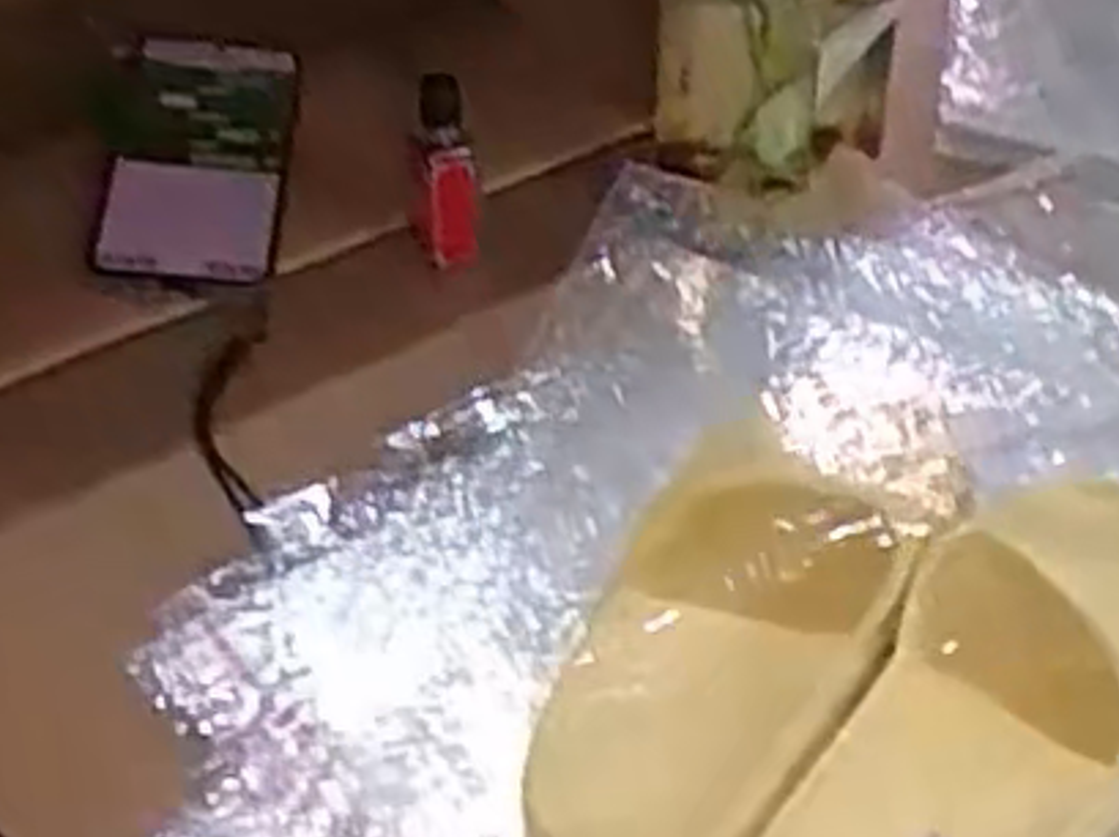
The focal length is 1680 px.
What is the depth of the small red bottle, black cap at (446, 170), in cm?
73.8
